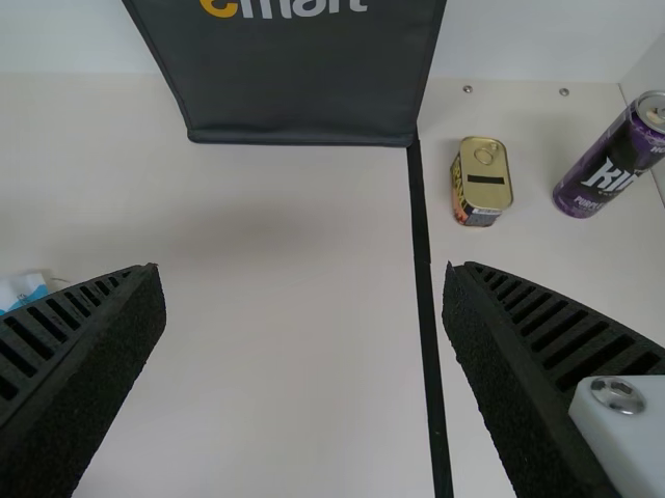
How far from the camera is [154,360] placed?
423mm

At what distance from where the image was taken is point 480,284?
0.099 m

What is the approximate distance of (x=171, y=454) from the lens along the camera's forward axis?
38.6cm

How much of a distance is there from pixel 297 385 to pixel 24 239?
369 mm

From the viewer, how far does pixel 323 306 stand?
450 millimetres

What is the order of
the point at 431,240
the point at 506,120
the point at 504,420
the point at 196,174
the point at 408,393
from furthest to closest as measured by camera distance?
the point at 506,120 > the point at 196,174 > the point at 431,240 > the point at 408,393 > the point at 504,420

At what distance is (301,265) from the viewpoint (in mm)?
471

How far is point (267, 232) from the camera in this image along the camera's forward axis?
488 mm

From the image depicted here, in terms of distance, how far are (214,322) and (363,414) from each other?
183 mm

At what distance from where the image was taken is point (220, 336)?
43.5 centimetres

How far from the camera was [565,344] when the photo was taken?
0.252 ft

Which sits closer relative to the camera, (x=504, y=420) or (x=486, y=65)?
(x=504, y=420)

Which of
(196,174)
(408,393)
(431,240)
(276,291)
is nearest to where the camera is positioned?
(408,393)

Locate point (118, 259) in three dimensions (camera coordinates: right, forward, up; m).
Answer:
(-0.249, 0.472, -0.013)

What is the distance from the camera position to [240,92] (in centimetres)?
47.1

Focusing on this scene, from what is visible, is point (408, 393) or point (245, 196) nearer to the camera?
point (408, 393)

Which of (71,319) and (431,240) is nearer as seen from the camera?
(71,319)

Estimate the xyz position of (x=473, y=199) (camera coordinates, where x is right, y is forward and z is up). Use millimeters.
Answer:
(157, 456, 55)

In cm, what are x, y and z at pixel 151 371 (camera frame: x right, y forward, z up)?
(-18.8, 41.8, -12.7)

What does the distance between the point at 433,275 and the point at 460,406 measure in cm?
14.2

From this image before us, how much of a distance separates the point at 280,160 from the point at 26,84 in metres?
0.398

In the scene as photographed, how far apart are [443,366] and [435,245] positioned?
14.1 centimetres

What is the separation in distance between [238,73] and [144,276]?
0.401 meters
